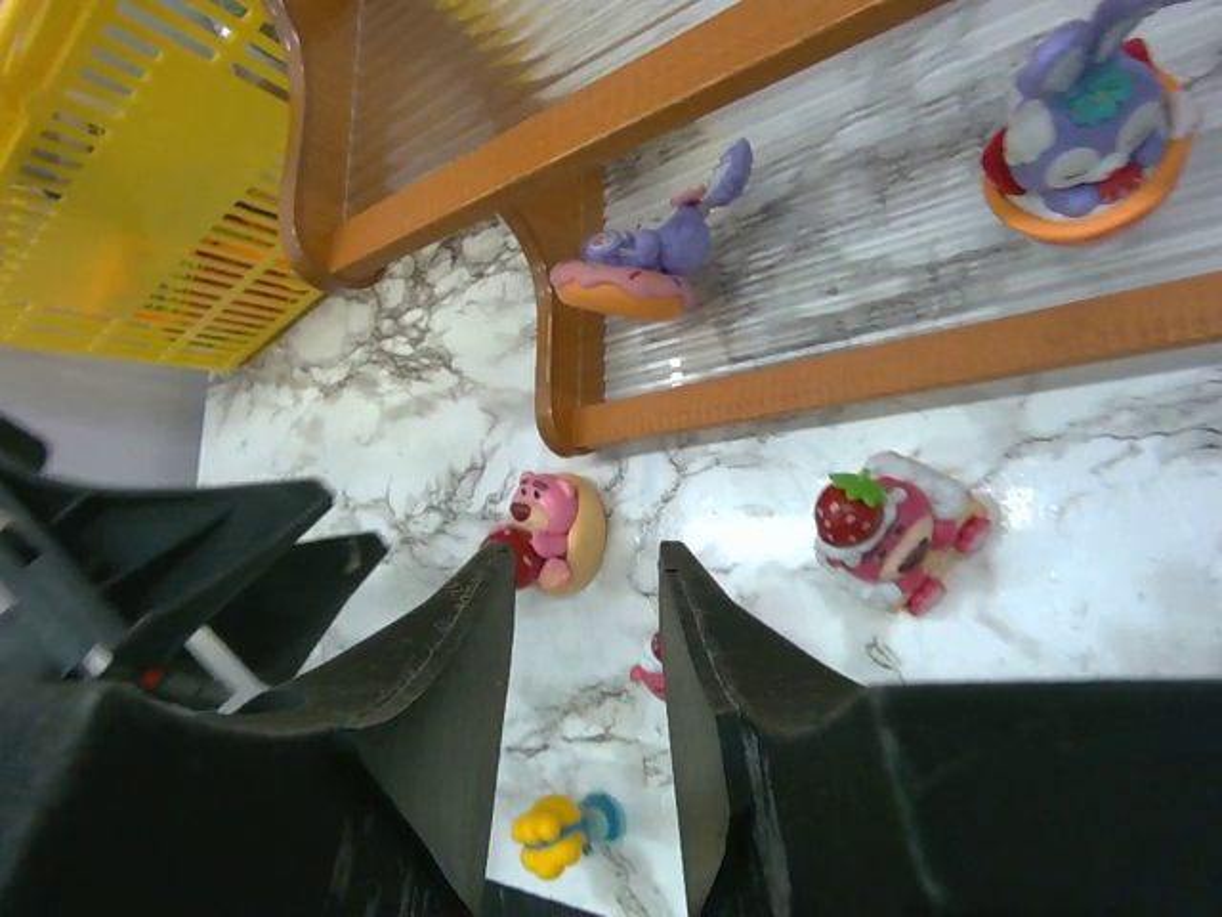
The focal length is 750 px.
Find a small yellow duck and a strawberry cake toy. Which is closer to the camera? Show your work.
Small yellow duck: pixel (562, 830), depth ≈ 31.3 cm
Strawberry cake toy: pixel (898, 524), depth ≈ 24.0 cm
Compare the depths: 24.0 < 31.3
Answer: strawberry cake toy
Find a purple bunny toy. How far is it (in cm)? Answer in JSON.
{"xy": [673, 249], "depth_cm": 31.3}
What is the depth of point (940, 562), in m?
0.264
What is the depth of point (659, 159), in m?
0.394
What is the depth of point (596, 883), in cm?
34.9
